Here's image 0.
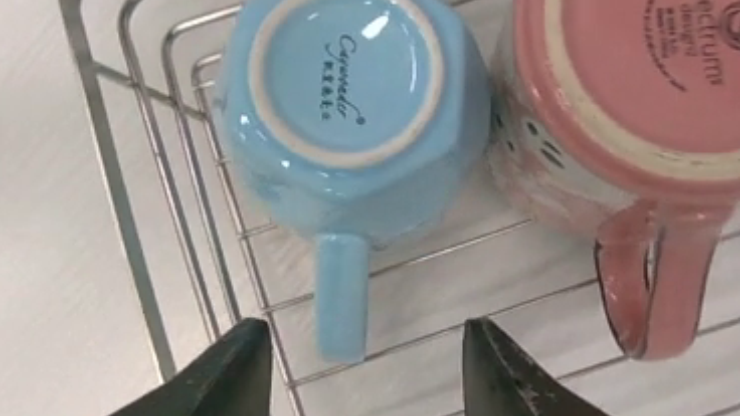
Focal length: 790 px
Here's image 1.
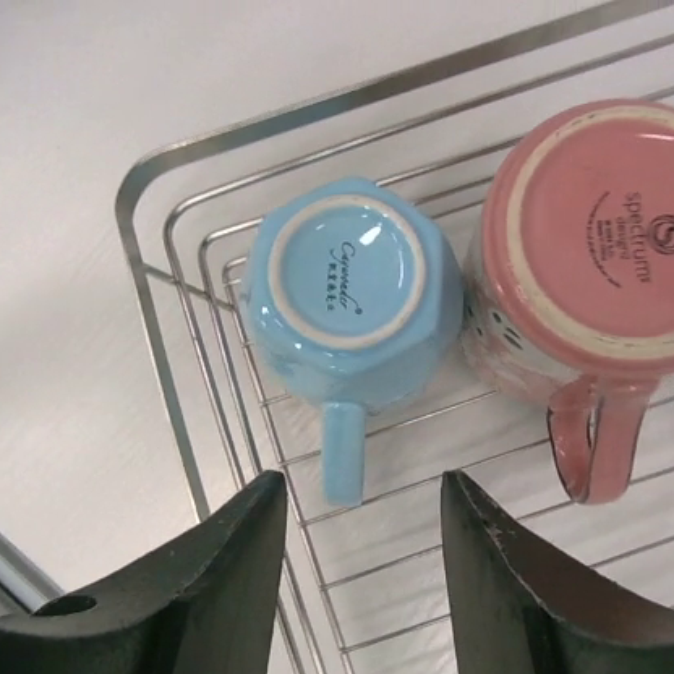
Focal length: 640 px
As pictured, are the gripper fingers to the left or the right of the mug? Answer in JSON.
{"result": "left"}
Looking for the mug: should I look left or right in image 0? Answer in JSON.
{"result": "right"}
